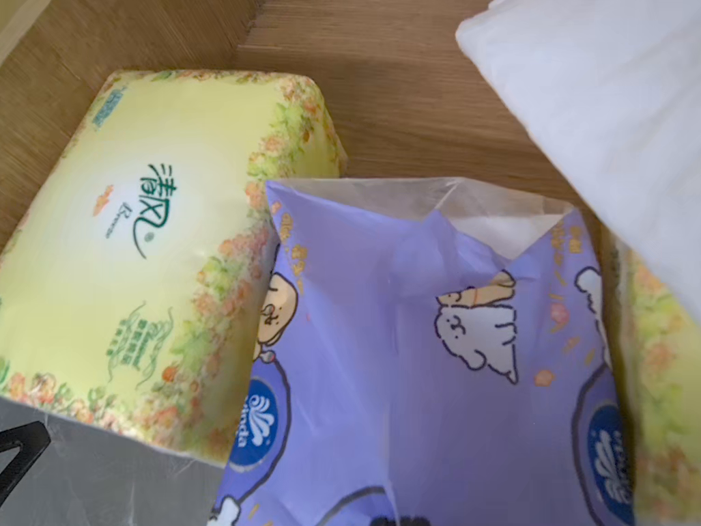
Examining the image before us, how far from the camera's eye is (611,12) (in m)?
0.110

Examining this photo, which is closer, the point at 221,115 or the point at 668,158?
the point at 668,158

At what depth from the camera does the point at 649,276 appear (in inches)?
4.13

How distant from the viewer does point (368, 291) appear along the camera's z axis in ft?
0.380

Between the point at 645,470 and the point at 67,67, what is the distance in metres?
0.222

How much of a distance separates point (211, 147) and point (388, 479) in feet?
0.381

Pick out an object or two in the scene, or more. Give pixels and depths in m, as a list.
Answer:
- lavender pack (430, 365): 0.105 m

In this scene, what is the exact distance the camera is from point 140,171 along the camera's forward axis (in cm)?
16.1

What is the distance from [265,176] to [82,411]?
0.082 m

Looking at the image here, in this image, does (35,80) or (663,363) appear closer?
(663,363)

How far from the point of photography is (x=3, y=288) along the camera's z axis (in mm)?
155

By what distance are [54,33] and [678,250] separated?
8.25 inches

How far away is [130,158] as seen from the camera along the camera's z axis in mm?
166

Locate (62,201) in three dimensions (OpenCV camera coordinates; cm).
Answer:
(-9.6, -1.9, 16.6)

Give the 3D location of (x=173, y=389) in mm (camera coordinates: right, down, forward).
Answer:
(-47, 32, 128)

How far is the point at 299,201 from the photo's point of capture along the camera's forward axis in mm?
131

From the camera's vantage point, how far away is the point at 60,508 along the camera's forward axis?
0.525m

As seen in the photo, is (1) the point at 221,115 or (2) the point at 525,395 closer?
(2) the point at 525,395
